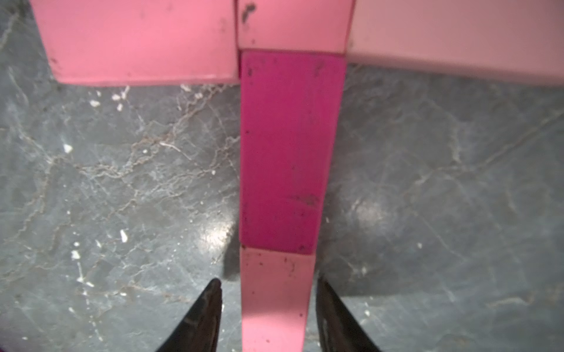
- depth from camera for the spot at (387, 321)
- I'd say 0.097 m.
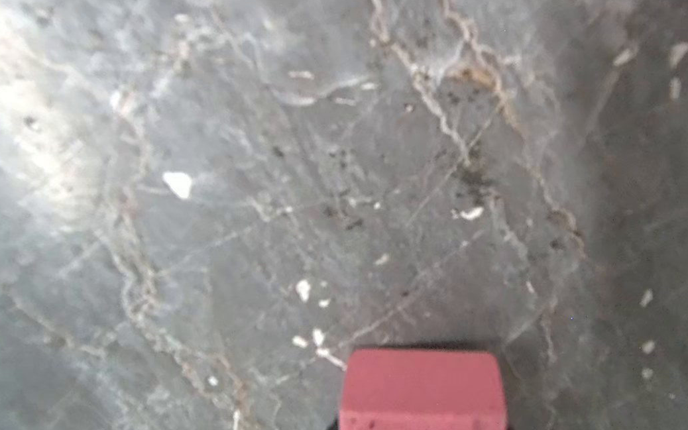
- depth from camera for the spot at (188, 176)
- I'd say 0.078 m.
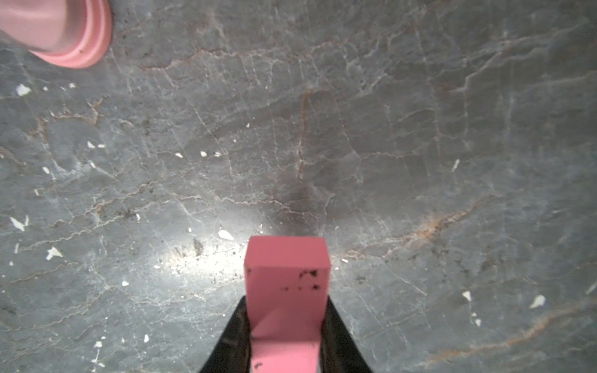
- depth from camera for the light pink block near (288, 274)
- I'd say 0.070 m.
